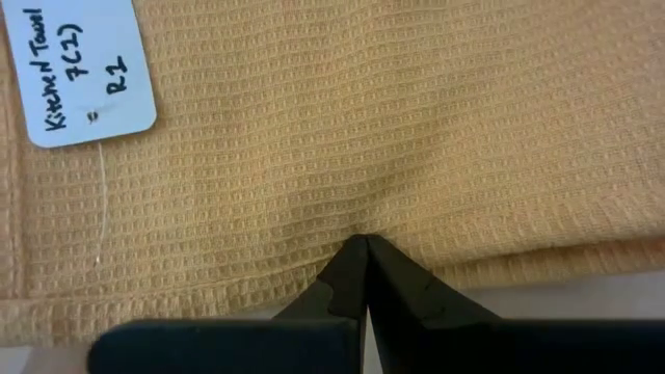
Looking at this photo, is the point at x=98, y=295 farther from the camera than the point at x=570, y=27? no
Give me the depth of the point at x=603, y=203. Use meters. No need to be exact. The camera depth at the point at x=603, y=203 is 0.11 m.
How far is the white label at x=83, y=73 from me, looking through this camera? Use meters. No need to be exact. From the lens, the white label at x=83, y=73 is about 0.11 m away.
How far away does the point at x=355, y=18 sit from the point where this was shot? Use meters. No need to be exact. Looking through the camera, the point at x=355, y=18 is about 0.12 m away.
